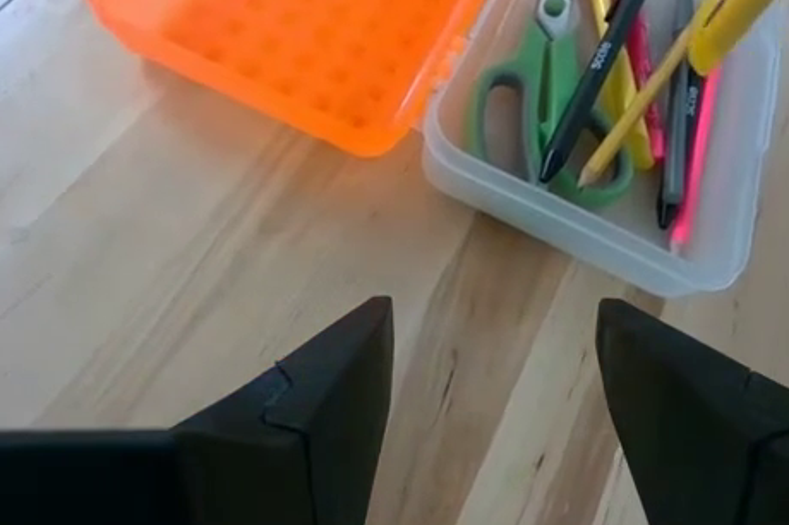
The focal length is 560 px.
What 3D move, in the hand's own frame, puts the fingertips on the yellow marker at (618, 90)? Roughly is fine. Right 7 cm; up 3 cm; forward 17 cm.
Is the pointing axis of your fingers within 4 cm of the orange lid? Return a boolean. False
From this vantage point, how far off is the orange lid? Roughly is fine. 25 cm.
